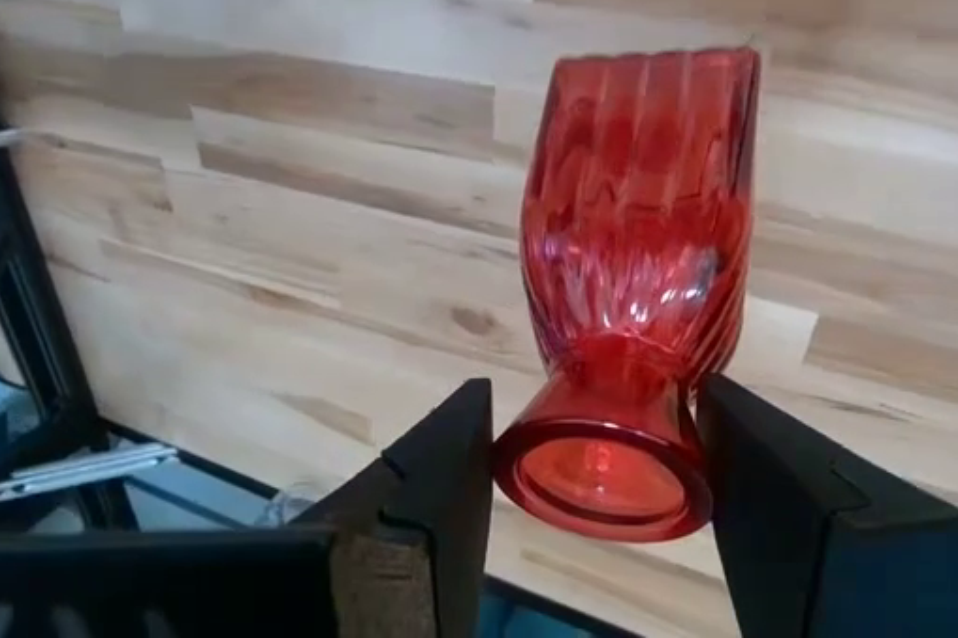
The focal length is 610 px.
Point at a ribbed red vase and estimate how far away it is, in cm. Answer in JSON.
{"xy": [638, 243], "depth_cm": 10.7}
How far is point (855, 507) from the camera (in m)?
0.063
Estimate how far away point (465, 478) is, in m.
0.080
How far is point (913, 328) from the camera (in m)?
0.309
